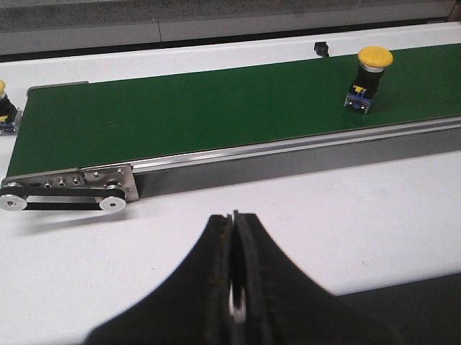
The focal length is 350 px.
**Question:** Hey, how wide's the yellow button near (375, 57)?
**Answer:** 0.035 metres.

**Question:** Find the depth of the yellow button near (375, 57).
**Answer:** 0.386 metres.

